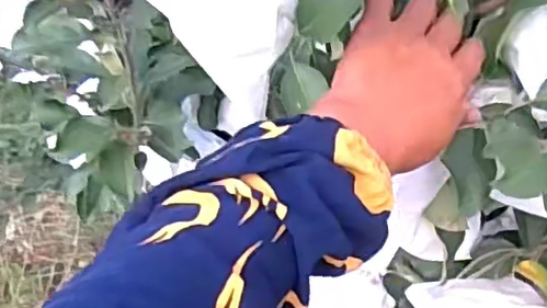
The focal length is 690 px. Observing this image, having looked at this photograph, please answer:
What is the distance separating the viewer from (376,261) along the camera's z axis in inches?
30.35

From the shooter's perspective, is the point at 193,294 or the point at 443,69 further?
the point at 443,69

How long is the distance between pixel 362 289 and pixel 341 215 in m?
0.46

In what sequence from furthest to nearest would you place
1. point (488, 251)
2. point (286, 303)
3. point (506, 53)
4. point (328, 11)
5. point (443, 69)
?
point (488, 251), point (506, 53), point (443, 69), point (328, 11), point (286, 303)

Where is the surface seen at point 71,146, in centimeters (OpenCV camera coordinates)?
(-23.2, -0.8, 83.1)

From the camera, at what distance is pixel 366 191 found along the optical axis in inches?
13.67

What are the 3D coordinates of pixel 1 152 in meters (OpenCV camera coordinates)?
(-0.439, -0.001, 1.176)

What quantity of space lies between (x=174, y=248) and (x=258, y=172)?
0.06m

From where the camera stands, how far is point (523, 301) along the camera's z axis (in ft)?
2.03

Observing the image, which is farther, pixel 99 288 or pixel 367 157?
pixel 367 157

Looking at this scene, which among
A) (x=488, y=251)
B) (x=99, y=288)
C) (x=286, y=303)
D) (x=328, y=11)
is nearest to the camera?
(x=99, y=288)

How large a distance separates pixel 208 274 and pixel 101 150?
1.971ft

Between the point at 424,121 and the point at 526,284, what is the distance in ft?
1.03

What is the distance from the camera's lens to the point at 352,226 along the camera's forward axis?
1.126ft

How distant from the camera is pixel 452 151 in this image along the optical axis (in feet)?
1.51

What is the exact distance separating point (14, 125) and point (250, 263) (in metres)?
0.99

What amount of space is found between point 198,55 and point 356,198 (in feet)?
0.47

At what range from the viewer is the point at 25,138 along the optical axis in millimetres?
1219

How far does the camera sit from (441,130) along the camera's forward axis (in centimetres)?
40.9

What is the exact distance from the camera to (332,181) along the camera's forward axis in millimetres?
337

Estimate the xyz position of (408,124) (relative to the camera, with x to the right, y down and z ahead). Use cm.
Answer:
(7.7, -1.7, 39.0)

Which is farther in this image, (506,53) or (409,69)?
(506,53)

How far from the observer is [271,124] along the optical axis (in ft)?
1.17
